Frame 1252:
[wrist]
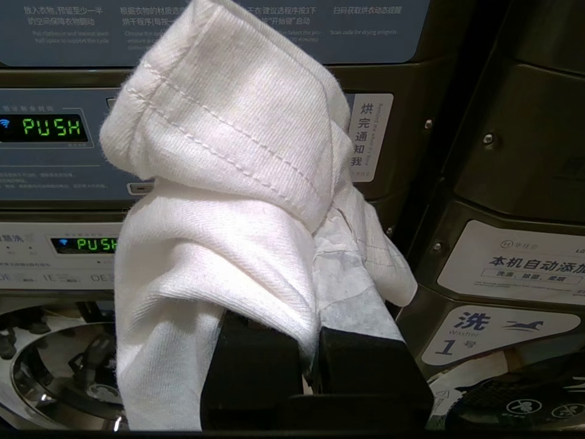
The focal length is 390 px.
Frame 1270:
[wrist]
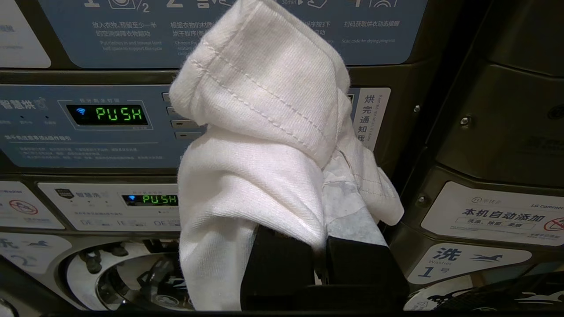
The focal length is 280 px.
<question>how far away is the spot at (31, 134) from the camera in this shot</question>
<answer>Roughly 284 millimeters from the viewpoint.</answer>
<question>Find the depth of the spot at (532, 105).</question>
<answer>Its depth is about 263 millimeters.</answer>
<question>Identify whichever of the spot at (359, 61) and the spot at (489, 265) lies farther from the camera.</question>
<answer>It's the spot at (489, 265).</answer>
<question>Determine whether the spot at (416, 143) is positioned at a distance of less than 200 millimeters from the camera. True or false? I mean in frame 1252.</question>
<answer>false</answer>
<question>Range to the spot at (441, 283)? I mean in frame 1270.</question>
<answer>520 millimeters from the camera.</answer>
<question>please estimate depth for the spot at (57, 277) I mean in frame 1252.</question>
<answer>About 402 millimeters from the camera.</answer>
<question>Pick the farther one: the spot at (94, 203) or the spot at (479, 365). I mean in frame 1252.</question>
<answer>Probably the spot at (479, 365).</answer>
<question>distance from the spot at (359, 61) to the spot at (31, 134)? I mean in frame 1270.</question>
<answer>About 324 millimeters, straight-line.</answer>
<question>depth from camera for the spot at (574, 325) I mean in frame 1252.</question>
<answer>It's 490 millimeters away.</answer>
